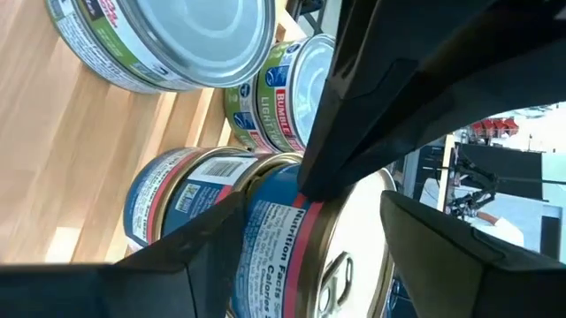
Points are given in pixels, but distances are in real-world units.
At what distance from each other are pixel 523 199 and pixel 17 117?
407.7 centimetres

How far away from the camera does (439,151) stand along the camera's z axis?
9.340 ft

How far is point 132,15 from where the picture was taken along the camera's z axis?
9.6 cm

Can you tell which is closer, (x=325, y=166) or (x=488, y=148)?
(x=325, y=166)

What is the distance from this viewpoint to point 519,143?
3.305 meters

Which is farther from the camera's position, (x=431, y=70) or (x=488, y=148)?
(x=488, y=148)

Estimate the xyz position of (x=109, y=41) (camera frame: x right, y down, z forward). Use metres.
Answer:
(-0.068, -0.047, 0.112)

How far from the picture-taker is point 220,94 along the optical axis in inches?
8.22

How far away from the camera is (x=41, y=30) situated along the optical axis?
0.414 feet

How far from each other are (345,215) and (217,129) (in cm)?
13.3

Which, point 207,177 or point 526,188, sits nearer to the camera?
point 207,177

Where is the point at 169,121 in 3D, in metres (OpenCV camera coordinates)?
(-0.070, -0.024, 0.179)

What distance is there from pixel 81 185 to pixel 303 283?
0.403 feet

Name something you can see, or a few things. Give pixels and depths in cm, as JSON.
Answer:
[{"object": "like-labelled can", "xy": [172, 199], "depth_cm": 13.5}]

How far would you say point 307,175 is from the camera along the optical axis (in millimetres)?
96

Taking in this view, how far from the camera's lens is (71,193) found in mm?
141

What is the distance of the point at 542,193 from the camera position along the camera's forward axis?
3025mm

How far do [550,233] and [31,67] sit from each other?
4118 mm
